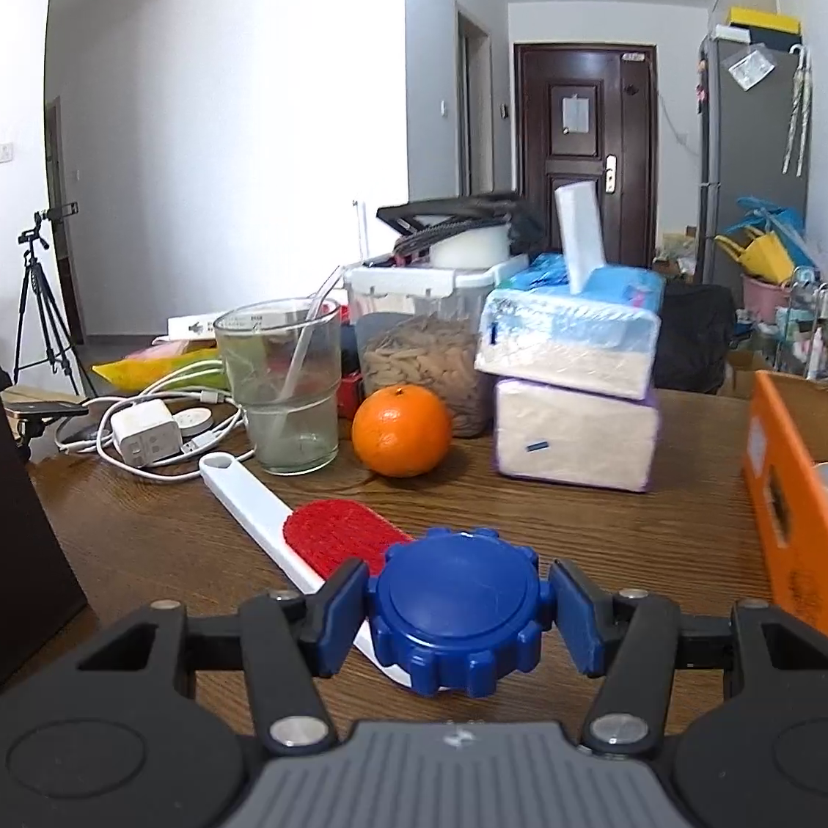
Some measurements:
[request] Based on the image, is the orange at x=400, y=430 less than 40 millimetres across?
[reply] No
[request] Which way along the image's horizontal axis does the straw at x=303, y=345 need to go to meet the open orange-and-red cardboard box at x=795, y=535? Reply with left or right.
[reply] Right
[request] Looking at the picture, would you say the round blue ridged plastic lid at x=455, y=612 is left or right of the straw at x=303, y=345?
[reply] Right
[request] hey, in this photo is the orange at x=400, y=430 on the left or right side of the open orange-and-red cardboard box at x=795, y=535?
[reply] Left
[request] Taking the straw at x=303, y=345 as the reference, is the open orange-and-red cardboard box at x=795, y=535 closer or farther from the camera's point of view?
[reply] Closer
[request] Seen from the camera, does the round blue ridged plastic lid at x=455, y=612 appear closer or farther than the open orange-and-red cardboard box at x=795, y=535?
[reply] Closer
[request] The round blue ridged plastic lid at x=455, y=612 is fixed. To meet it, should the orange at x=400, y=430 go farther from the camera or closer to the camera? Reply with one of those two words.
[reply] Closer
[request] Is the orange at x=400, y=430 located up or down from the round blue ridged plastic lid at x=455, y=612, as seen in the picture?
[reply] Up
